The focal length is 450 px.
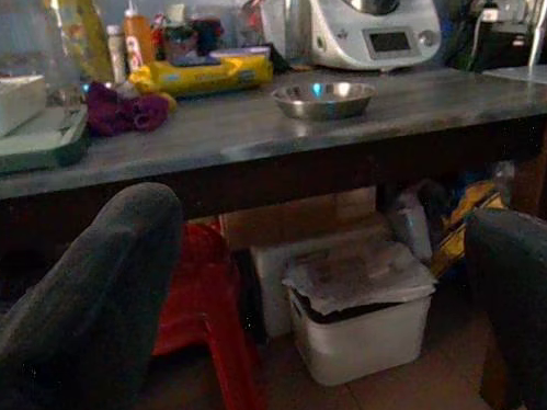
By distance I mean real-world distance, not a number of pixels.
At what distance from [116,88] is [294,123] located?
0.372 meters

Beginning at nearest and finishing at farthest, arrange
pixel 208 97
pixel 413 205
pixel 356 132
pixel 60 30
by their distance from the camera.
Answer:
1. pixel 356 132
2. pixel 208 97
3. pixel 60 30
4. pixel 413 205

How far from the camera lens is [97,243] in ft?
0.236

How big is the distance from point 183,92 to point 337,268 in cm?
54.1

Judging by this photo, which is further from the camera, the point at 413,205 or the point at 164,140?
the point at 413,205

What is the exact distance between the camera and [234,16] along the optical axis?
43.16 inches

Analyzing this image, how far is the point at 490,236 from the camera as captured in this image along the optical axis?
90 mm

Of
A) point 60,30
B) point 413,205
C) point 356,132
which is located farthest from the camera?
point 413,205

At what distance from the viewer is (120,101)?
2.185 ft

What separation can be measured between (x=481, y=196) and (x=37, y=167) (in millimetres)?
928

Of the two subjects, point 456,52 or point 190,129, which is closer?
point 190,129

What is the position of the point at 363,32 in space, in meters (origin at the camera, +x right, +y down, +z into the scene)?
(0.198, -0.380, 0.952)

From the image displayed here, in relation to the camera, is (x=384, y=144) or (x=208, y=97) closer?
(x=384, y=144)

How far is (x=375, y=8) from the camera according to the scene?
0.968 meters

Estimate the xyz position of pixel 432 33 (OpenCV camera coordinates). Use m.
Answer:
(0.360, -0.389, 0.970)

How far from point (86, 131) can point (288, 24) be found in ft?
2.339

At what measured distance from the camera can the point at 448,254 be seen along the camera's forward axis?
1125 millimetres

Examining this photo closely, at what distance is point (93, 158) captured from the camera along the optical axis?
52.5cm

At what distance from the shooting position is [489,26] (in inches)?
43.41

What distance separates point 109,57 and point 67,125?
1.575 feet

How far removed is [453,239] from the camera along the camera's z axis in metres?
1.105

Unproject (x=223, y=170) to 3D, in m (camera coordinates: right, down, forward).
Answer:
(-0.061, -0.043, 0.548)

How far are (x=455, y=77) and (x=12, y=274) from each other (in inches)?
40.61
